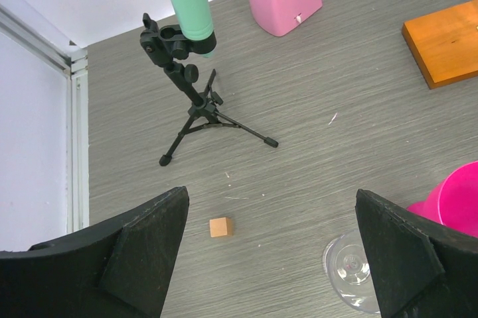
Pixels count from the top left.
- Gust hitting the small black tripod at pixel 165,44 on its centre-facing side: would it move left or right in the photo?
A. left
B. right
- A. left
- To approach the small black tripod at pixel 165,44 from its side facing toward the gripper, should you come in from the left or right, in the camera's view?
A. left
B. right
- B. right
- If a banner gradually covered the image from the top down, which of the small black tripod at pixel 165,44 or the tan cube at pixel 220,224 would be hidden first?
A. the tan cube
B. the small black tripod
- B. the small black tripod
